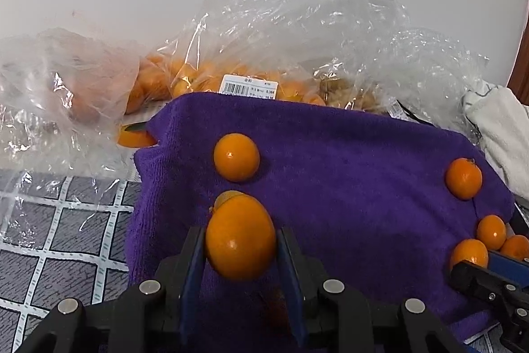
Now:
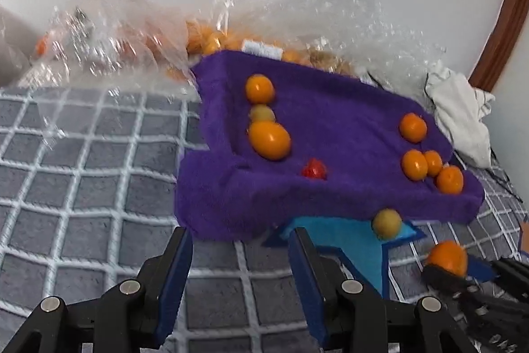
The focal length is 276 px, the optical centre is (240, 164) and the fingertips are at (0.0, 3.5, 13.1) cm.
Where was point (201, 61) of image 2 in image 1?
[157, 115]
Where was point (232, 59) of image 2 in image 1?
[197, 109]
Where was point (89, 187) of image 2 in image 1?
out of view
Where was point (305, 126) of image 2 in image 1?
[309, 203]
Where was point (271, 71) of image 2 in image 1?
[258, 120]
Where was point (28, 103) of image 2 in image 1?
out of view
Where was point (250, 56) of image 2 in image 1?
[230, 99]
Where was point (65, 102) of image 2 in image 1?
out of view
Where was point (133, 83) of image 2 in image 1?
[60, 158]
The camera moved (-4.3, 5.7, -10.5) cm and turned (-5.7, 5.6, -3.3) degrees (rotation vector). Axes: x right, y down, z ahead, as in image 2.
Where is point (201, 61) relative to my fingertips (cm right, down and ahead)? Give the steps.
Same point in image 1: (157, 115)
Lens distortion: small
Without the rotation = (157, 115) rotated by (5.7, -5.6, 3.3) degrees = (128, 78)
Parallax in x = 128 - 201 = -73 px
Pixels from centre = 128 - 240 = -112 px
Depth = (focal length * move right - pixels from centre * move ahead) / parallax = (276 * (-4.3) - (-112) * (-10.5)) / (-73) = (-1186.8 - 1176) / (-73) = -2362.8 / (-73) = 32.4 cm
Right of the camera: about -4.8 cm
Down from the camera: about -12.9 cm
Offset = (right, down, depth) - fingertips = (-4.8, -12.9, 32.4) - (0.0, 3.5, 13.1) = (-4.8, -16.4, 19.3) cm
If I closed now, would that point be between the fingertips? no
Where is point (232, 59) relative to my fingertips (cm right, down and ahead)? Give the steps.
Same point in image 1: (197, 109)
Lens distortion: small
Without the rotation = (197, 109) rotated by (5.7, -5.6, 3.3) degrees = (172, 75)
Parallax in x = 172 - 232 = -60 px
Pixels from centre = 172 - 240 = -68 px
Depth = (focal length * move right - pixels from centre * move ahead) / parallax = (276 * (-4.3) - (-68) * (-10.5)) / (-60) = (-1186.8 - 714) / (-60) = -1900.8 / (-60) = 31.7 cm
Right of the camera: about -0.9 cm
Down from the camera: about -12.6 cm
Offset = (right, down, depth) - fingertips = (-0.9, -12.6, 31.7) - (0.0, 3.5, 13.1) = (-0.9, -16.1, 18.6) cm
If I closed now, would that point be between the fingertips? no
